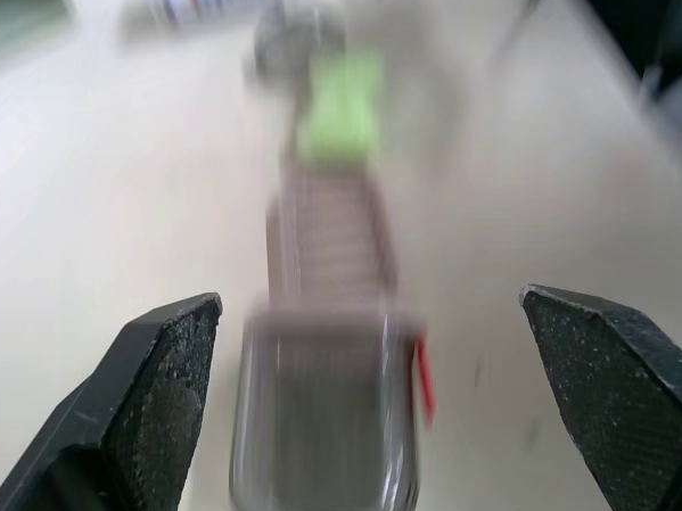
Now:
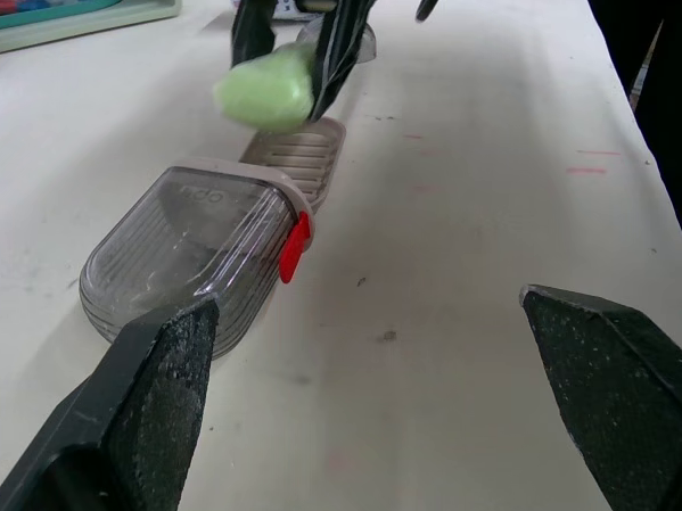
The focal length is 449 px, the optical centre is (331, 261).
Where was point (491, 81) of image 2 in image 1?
[481, 66]
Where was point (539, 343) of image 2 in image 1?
on the gripper
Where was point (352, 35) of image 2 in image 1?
moved
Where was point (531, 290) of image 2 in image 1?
on the gripper
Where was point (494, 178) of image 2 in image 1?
[537, 204]
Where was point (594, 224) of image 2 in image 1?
[647, 243]
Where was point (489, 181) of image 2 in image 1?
[534, 210]
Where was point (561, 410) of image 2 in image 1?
on the gripper
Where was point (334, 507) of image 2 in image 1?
out of view
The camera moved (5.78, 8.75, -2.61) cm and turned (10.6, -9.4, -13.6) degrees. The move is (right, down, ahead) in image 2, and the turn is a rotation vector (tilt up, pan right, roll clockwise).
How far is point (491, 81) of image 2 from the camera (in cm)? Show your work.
In image 1: (481, 66)
Lens distortion: small
With the camera's turn undone = (481, 66) rotated by (-10.6, 9.4, 13.6) degrees = (591, 196)
Shift in y = 196 - 81 = 115 px
Pixels from centre = 196 - 261 = -65 px
Depth = (focal length * move down - pixels from centre * move ahead) / shift = (449 * 8.75 - (-65) * (-2.61)) / 115 = (3928.75 - 169.65) / 115 = 3759.1 / 115 = 32.7 cm
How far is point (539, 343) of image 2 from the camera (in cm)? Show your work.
In image 1: it moves with the camera, so can't triangulate
Depth by eye ~ 9.6 cm
